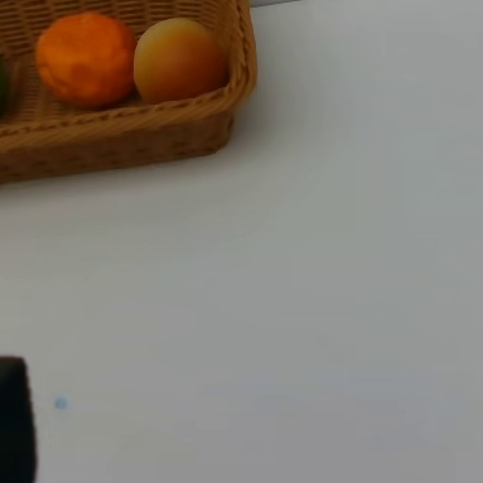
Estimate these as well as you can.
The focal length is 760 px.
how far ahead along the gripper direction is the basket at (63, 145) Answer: 15.1 inches.
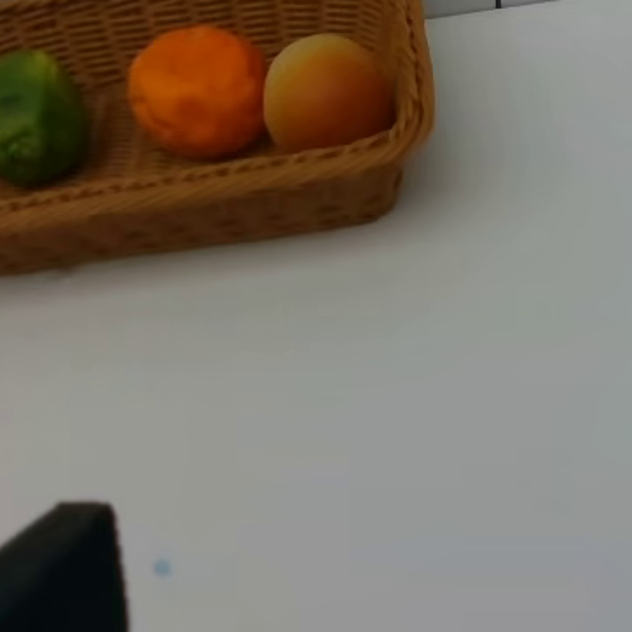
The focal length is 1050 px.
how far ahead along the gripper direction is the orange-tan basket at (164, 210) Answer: 14.7 inches.
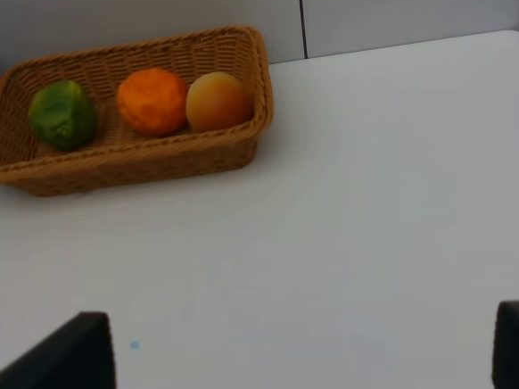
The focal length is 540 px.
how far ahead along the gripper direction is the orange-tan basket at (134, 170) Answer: 15.7 inches.
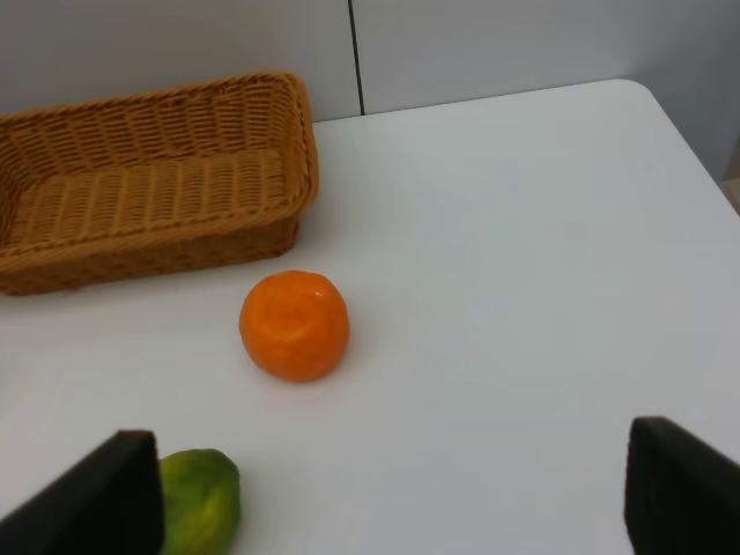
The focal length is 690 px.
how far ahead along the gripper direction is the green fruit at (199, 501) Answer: 7.6 inches.
